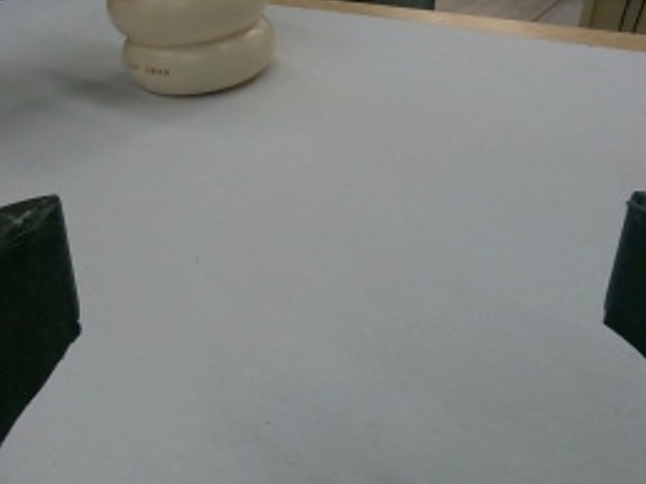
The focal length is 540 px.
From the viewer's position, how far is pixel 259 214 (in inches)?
9.41

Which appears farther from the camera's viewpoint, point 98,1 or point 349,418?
point 98,1

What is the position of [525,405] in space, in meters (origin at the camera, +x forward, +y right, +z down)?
(0.158, 0.058, 0.047)

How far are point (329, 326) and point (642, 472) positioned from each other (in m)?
0.095

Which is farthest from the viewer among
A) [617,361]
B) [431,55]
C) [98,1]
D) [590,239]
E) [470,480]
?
[98,1]

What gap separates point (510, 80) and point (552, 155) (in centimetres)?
9.3

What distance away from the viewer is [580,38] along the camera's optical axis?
1.438ft

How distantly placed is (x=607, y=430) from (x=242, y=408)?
0.102m

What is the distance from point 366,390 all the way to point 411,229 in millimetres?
81

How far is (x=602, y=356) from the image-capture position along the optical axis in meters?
0.170

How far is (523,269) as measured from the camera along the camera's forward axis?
0.664ft

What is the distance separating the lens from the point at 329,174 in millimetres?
262

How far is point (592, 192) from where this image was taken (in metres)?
0.238

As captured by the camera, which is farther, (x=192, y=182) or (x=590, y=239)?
(x=192, y=182)

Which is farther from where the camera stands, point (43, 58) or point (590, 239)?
point (43, 58)

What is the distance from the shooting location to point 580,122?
0.287 meters

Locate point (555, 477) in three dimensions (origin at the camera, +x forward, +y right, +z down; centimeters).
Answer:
(14.1, 5.9, 6.0)

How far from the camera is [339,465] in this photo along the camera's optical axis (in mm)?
147

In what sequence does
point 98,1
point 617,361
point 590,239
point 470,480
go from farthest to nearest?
point 98,1
point 590,239
point 617,361
point 470,480

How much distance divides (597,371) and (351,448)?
7.8cm

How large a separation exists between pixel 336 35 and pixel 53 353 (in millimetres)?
392

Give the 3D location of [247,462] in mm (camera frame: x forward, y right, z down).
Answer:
(149, -21, 60)

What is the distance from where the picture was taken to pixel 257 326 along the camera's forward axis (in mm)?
187
